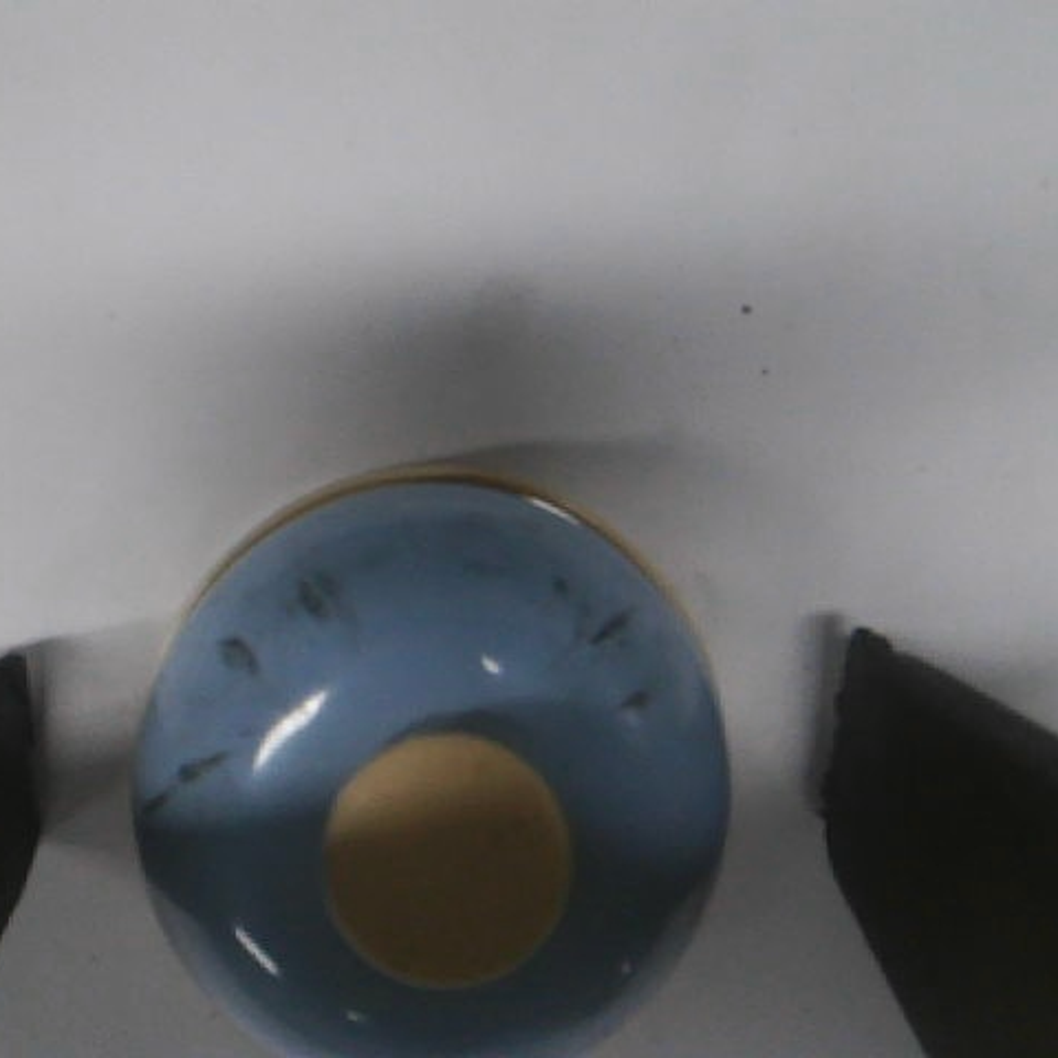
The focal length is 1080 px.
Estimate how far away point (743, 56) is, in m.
0.133
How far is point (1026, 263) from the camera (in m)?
0.133
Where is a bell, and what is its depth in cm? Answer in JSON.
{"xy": [433, 772], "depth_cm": 8.8}
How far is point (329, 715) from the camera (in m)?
0.093
